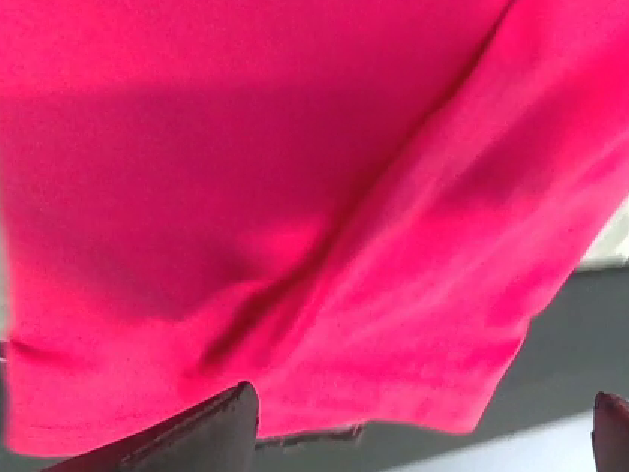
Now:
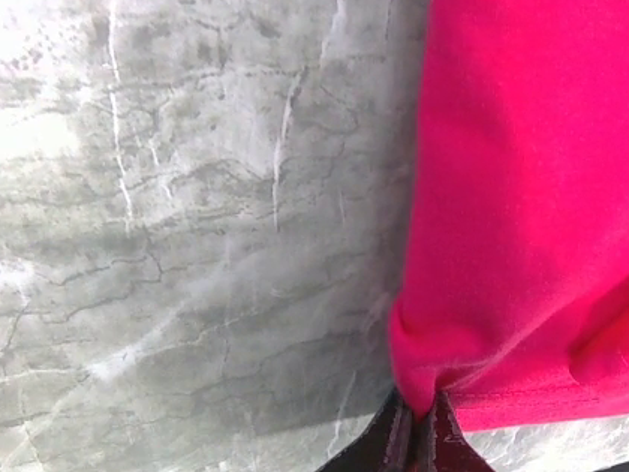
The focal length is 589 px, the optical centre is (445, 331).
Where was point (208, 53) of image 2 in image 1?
out of view
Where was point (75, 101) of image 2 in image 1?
out of view
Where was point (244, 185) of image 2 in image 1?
out of view
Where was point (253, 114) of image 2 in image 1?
out of view
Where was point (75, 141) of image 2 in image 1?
out of view
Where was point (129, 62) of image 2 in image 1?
out of view
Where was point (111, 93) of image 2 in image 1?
out of view
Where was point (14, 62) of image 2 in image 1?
out of view
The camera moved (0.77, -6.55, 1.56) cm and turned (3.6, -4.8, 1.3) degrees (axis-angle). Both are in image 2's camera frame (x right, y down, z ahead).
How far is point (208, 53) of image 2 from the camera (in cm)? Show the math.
Same point in image 1: out of view, so can't triangulate
Estimated depth ≈ 8.2 cm
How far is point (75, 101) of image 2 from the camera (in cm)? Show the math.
Same point in image 1: out of view, so can't triangulate
Estimated depth ≈ 8.0 cm
